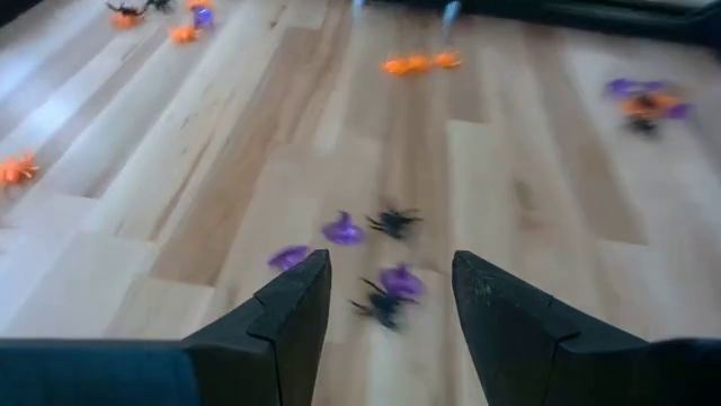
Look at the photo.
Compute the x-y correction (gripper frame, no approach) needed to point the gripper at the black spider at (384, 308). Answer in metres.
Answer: Right 0.001 metres, down 0.065 metres.
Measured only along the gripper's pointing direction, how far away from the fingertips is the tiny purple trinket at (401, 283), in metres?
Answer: 0.084 metres.
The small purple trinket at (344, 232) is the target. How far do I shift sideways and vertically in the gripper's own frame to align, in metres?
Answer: Left 0.022 metres, down 0.037 metres.
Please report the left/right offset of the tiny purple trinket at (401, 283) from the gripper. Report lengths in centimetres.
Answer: Right 1.2 centimetres.
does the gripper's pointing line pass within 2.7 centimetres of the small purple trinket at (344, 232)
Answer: No.
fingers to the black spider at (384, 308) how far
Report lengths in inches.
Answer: 3.8 inches.
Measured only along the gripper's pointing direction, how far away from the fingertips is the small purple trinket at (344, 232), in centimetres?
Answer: 11.0 centimetres.
